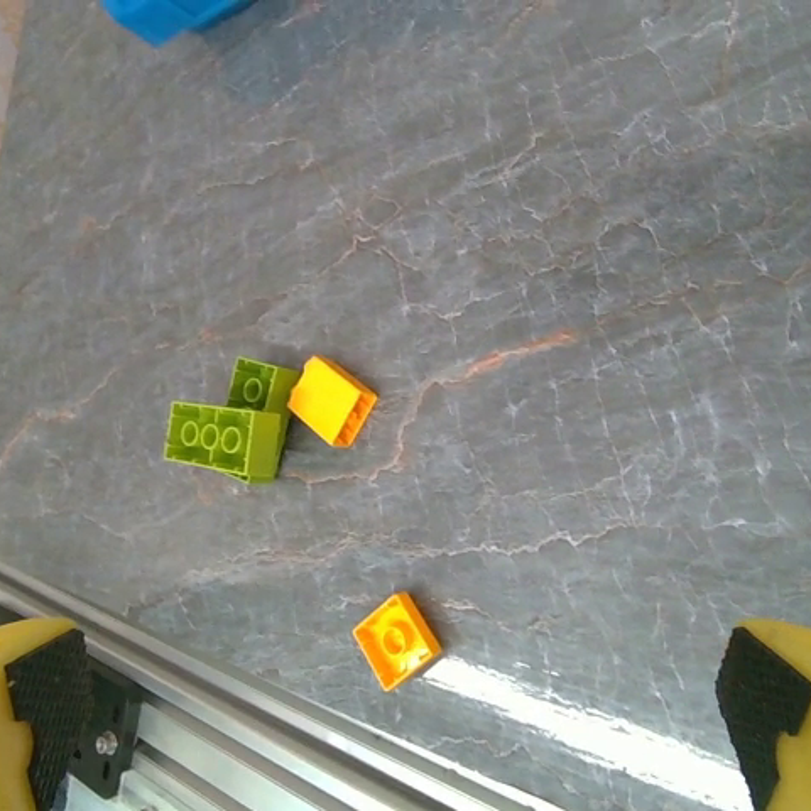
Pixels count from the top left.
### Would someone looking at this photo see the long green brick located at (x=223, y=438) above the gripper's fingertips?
Yep.

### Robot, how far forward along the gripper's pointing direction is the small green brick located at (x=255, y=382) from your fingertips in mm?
I'd say 257 mm.

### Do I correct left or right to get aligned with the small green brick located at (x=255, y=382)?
From what I can see, left.

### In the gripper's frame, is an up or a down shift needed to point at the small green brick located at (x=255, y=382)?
For pointing at the small green brick located at (x=255, y=382), the required vertical shift in the gripper's own frame is down.

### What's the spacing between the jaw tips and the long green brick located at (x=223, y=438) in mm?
254 mm from the fingertips.

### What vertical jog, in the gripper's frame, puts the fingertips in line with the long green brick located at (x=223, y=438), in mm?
The up/down move of the end effector in its own frame that lines it up with the long green brick located at (x=223, y=438) is 90 mm down.

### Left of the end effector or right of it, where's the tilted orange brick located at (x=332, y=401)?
Left, judging by the image.

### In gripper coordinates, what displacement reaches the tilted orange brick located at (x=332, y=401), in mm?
Move 35 mm left, 73 mm down and 229 mm forward.

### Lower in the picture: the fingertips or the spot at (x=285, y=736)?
In the picture, the spot at (x=285, y=736) appears lower than the fingertips.

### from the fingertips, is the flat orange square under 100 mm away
nope

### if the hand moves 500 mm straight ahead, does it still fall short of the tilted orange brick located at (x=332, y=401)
nope

